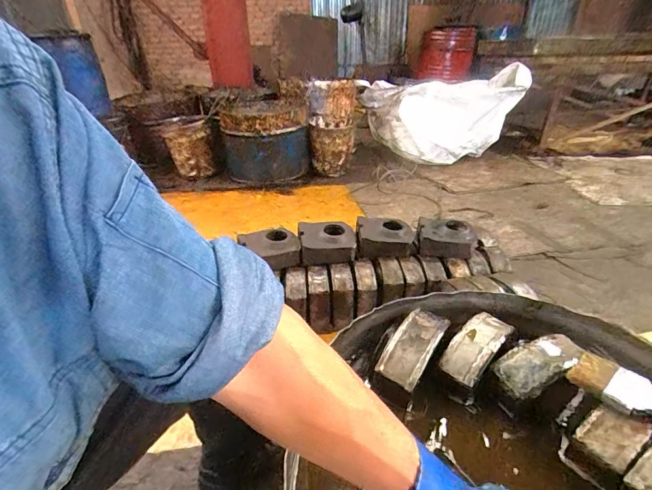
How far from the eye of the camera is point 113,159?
0.796ft

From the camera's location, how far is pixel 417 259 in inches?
48.82

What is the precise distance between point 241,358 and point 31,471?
134mm

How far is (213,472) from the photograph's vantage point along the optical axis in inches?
28.02

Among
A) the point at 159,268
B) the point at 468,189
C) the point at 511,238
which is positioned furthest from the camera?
the point at 468,189

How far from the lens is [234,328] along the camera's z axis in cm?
25.7

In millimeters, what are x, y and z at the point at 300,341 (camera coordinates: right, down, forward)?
(-20, 77, 297)

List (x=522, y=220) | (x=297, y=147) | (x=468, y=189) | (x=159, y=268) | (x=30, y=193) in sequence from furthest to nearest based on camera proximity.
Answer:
(x=297, y=147), (x=468, y=189), (x=522, y=220), (x=159, y=268), (x=30, y=193)

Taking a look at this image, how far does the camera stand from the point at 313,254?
1239mm

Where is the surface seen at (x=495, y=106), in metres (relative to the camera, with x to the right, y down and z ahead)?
(1.036, -0.848, 2.290)

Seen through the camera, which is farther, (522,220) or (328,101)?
(328,101)

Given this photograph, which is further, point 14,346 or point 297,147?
point 297,147

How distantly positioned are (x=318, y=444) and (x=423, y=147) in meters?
2.70

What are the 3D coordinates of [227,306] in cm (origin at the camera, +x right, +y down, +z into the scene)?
(-6.8, 4.2, 25.7)

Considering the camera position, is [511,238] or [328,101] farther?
[328,101]

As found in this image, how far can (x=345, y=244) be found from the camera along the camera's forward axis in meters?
1.24

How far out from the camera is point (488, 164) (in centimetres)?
269.7

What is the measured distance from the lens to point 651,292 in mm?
1377

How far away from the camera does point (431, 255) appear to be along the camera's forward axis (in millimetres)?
1297

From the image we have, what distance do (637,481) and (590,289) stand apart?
122.4cm

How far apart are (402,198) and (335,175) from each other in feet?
1.77

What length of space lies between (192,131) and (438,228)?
1.94 meters

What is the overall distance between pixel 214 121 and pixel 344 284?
180.1 centimetres
